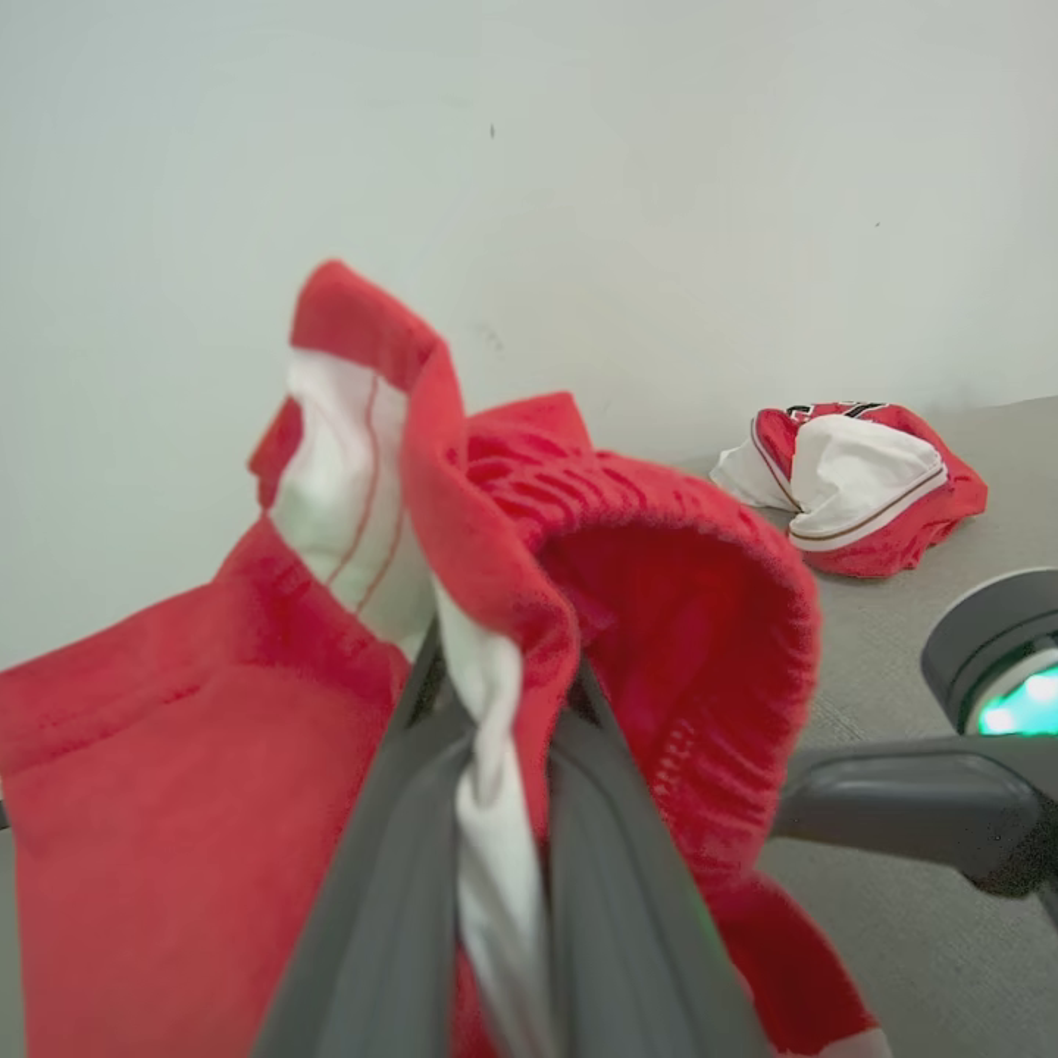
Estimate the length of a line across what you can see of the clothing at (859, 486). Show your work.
Real size ≈ 16.1 cm
Edge pixels: (768, 408), (929, 546)
Size in the image = √((929 - 768)² + (546 - 408)²) = 212 px
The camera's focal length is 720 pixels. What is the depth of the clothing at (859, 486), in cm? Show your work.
Depth = focal length · real size / size in the image = 720 · 16.1 / 212 = 54.7 cm
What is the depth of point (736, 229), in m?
0.759
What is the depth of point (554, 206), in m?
0.637
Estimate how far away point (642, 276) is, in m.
0.728
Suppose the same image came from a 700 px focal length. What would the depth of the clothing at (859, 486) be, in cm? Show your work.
Depth = focal length · real size / size in the image = 700 · 16.1 / 212 = 53.2 cm
